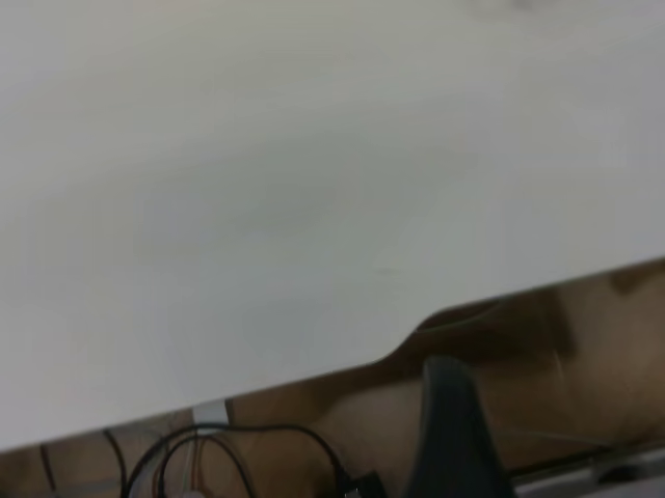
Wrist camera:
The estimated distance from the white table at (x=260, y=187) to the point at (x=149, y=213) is 0.08 metres.
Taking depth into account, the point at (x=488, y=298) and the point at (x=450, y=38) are 0.21 metres apart.
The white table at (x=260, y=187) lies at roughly 0.48 metres from the camera.
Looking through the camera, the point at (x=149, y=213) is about 0.47 metres away.
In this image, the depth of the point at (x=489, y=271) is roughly 0.46 metres.
